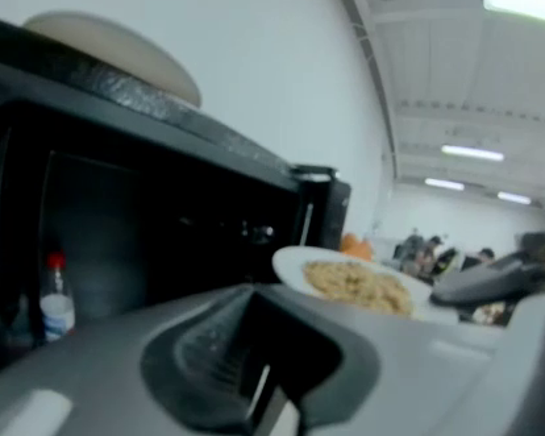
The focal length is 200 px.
Q1. What's the length of the vector from the spot at [238, 107] to the spot at [80, 179]?
Options: 48.2 centimetres | 93.9 centimetres
A1. 48.2 centimetres

Q2. What's the length of the vector from the spot at [370, 135] to the spot at [341, 42]?
Options: 33.8 centimetres | 63.3 centimetres | 118.3 centimetres | 221.3 centimetres
A2. 118.3 centimetres

Q3. What's the length of the vector from the spot at [184, 137] to the spot at [246, 77]?
Options: 30.1 centimetres | 59.5 centimetres | 117.4 centimetres
A3. 59.5 centimetres

Q4. In this picture, how far from the camera is the spot at [184, 137]?
Options: 11.6 centimetres | 22.2 centimetres
A4. 11.6 centimetres

Q5. Does the camera see the spot at [246, 29] at a greater distance than the spot at [341, 42]?
Options: Yes | No
A5. No

Q6. Along the viewing direction, how far away is the spot at [238, 107]?
Options: 55.8 centimetres | 247.9 centimetres | 117.6 centimetres
A6. 55.8 centimetres

Q7. what is distance of the spot at [246, 77] to the camera
Options: 14.4 centimetres | 107.0 centimetres | 28.1 centimetres | 54.8 centimetres
A7. 54.8 centimetres

Q8. Find the depth of the spot at [80, 179].
Options: 2.8 centimetres | 12.4 centimetres | 5.9 centimetres | 26.1 centimetres
A8. 26.1 centimetres

